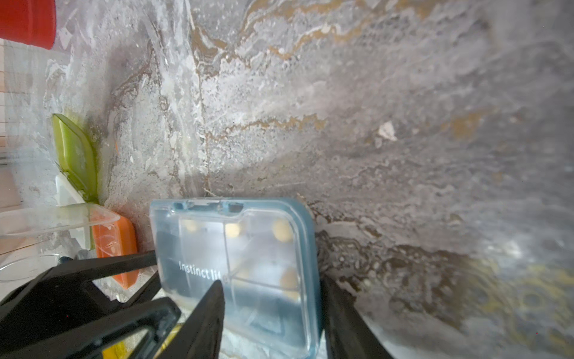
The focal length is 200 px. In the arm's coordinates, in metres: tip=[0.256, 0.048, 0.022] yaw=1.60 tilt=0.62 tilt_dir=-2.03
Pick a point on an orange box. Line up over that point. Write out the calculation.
Orange box: pixel (114, 236)
Spot straight below the gripper: (276, 291)
Offset right in the picture: about -0.181 m
Offset up in the picture: about -0.021 m (measured in the arm's xy plane; from this camera angle, the point appears above the landing spot)
Picture right, in the arm's axes = (cos(yaw), sin(yaw)) = (cos(1.60), sin(1.60)) = (-0.029, 1.000)
Picture up, in the arm's axes = (-sin(yaw), cos(yaw)) = (-1.000, -0.029)
Move = offset right * picture right + offset up * picture up = -0.181 * (-0.029, 1.000) + (-0.021) * (-1.000, -0.029) = (0.026, -0.180) m
New position = tip + move = (0.256, 0.048) + (0.026, -0.180) = (0.282, -0.132) m
Length of the move = sqrt(0.026^2 + (-0.180)^2) = 0.182 m
Lined up to begin with (within 0.02 m)? 0.182 >= 0.02, so no
